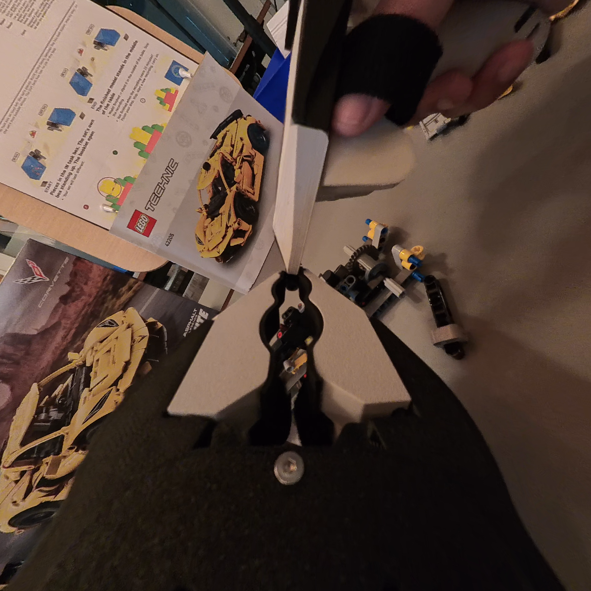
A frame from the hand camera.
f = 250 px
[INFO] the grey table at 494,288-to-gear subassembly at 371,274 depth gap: 4.8 cm
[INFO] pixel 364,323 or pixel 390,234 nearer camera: pixel 364,323
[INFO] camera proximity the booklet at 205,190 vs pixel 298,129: pixel 298,129
